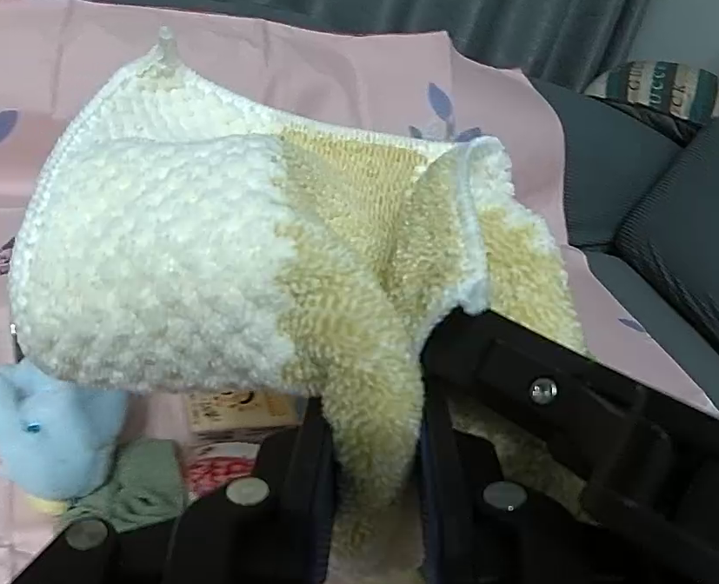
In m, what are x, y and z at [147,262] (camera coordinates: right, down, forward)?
(-0.043, -0.006, 0.101)

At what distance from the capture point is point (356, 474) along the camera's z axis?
0.327ft

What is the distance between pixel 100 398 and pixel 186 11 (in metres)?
0.492

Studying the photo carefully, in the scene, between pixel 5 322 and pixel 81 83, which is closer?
pixel 5 322

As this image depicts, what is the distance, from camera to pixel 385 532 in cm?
10.5

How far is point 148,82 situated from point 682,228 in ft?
2.849

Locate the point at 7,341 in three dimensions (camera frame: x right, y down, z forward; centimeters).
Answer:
(-26.3, 4.1, 33.5)

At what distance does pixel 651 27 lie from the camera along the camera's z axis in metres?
1.201

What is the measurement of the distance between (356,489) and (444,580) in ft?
0.124

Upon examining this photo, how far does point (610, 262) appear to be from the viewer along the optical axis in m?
0.833

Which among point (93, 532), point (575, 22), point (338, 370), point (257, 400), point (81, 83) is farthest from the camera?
point (575, 22)

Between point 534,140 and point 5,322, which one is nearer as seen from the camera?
point 5,322

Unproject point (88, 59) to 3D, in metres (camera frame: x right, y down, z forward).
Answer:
(-0.302, -0.249, 0.491)

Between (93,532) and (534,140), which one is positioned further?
(534,140)

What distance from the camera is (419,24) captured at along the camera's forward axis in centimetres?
108.1

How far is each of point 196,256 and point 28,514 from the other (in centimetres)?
25.6

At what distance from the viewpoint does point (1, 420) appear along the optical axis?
22.3 centimetres

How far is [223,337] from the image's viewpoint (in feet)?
0.334

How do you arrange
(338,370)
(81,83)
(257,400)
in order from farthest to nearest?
(81,83)
(257,400)
(338,370)

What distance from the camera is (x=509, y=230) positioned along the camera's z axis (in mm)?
132

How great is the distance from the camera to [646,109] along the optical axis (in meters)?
0.958

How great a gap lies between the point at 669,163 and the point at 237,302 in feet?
3.463

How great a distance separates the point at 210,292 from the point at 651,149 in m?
1.021
